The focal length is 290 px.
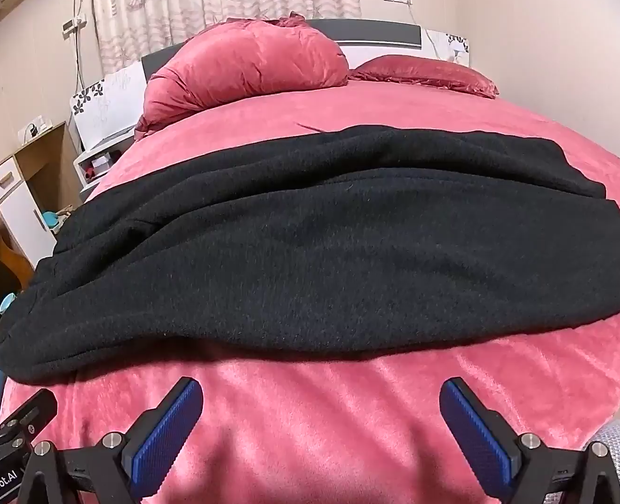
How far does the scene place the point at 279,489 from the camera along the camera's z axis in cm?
11.3

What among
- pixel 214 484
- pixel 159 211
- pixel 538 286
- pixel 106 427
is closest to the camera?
pixel 214 484

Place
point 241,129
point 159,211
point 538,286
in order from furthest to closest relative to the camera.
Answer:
point 241,129 → point 159,211 → point 538,286

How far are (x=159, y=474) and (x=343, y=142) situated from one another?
31.0 cm

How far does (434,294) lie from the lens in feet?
0.62

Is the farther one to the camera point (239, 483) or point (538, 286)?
point (538, 286)

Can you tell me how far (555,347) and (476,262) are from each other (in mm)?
94

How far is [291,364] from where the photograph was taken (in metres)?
0.18

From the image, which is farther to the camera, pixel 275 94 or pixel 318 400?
pixel 275 94

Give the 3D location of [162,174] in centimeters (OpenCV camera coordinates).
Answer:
(-20.2, -11.1, 35.6)

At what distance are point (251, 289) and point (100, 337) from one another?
0.12m

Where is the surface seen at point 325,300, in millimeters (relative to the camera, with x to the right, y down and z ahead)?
(10, 32, 190)

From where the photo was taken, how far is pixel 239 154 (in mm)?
365

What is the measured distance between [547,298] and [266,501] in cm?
24.4

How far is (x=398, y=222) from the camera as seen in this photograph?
9.89 inches

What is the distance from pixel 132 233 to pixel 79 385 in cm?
16.0

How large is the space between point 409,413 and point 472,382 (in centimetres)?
4.6

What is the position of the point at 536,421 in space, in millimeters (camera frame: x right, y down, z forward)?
(139, 98, 115)

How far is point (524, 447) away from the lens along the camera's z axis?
0.05 meters

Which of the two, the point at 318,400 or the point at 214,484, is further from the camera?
the point at 318,400

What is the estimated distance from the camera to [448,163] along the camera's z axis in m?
0.30

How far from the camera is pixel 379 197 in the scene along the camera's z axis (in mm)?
266

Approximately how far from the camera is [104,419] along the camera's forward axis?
5.68 inches
